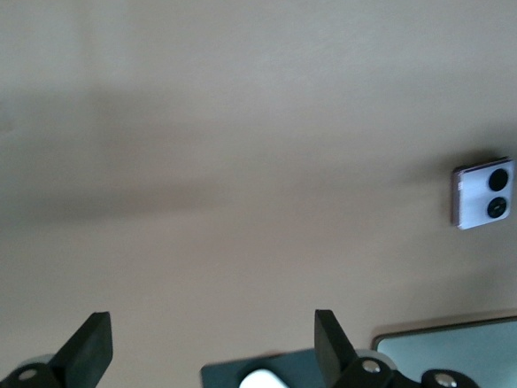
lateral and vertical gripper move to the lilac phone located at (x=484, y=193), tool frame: 33 cm to the right / 3 cm up
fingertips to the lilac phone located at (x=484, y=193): 44 cm
